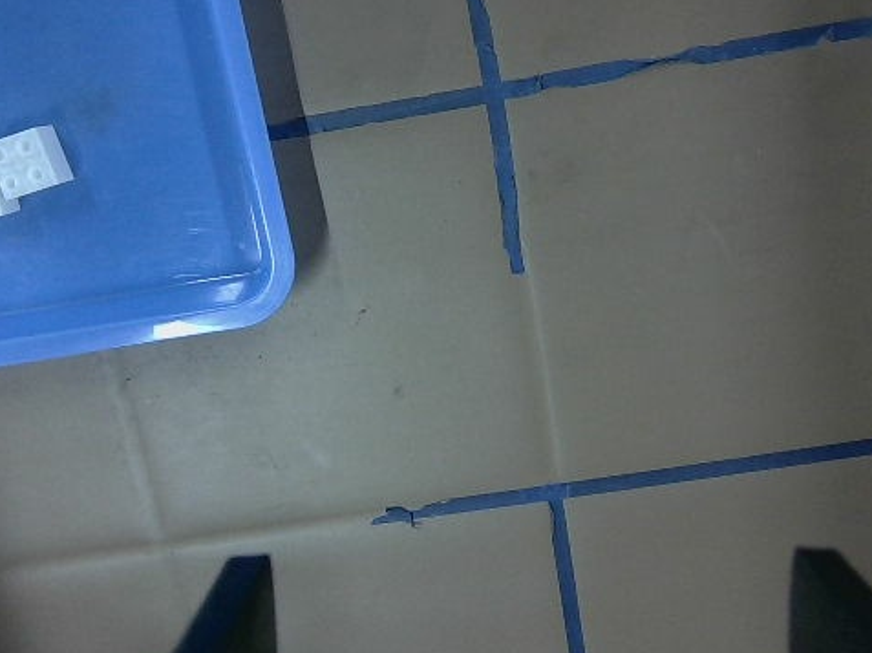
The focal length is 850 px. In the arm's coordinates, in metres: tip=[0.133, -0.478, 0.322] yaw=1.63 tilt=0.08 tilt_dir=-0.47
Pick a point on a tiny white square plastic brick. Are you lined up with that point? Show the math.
Tiny white square plastic brick: pixel (28, 161)
Spot straight below the gripper: (511, 272)
Gap right in the picture ≈ -0.259 m
Gap up in the picture ≈ 0.067 m
Picture right, in the arm's axes = (cos(yaw), sin(yaw)) = (cos(1.63), sin(1.63)) = (-0.059, 0.998)
Picture up, in the arm's axes = (-sin(yaw), cos(yaw)) = (-0.998, -0.059)
Move = gap right · picture right + gap up · picture up = -0.259 · (-0.059, 0.998) + 0.067 · (-0.998, -0.059) = (-0.052, -0.262) m
Goal = tip + move = (0.133, -0.478) + (-0.052, -0.262) = (0.081, -0.740) m
Distance to move = √((-0.052)² + (-0.262)²) = 0.267 m
Lined up (within 0.02 m)? 0.267 ≥ 0.02, so no
